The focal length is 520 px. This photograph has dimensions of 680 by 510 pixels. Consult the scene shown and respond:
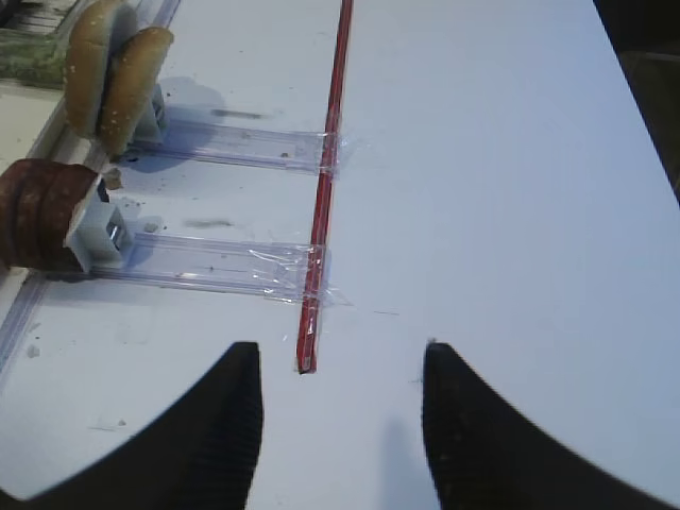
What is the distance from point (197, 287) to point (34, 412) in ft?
0.343

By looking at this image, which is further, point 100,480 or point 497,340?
point 497,340

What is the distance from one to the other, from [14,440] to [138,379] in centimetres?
6.3

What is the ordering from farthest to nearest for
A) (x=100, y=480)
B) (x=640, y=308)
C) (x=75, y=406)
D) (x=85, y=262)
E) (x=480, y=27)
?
(x=480, y=27)
(x=640, y=308)
(x=85, y=262)
(x=75, y=406)
(x=100, y=480)

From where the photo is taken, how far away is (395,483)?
0.066 meters

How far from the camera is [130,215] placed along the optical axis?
34.9cm

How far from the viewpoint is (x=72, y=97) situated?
1.023 ft

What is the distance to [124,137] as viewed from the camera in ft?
1.088

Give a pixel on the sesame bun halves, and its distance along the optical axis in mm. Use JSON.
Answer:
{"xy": [115, 66], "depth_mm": 318}

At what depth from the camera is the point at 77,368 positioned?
0.939 feet

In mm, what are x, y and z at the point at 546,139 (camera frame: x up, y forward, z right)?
(81, 425, 166)

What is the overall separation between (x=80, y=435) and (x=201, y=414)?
22.3cm

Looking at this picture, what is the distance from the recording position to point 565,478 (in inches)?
2.74

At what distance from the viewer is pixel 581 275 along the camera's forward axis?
34.7 cm

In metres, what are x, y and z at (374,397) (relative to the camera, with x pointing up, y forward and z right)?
(-0.028, 0.090, 0.005)

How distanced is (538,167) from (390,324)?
18.6 cm

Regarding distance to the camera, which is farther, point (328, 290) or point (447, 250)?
point (447, 250)

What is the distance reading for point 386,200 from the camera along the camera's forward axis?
37.4 centimetres
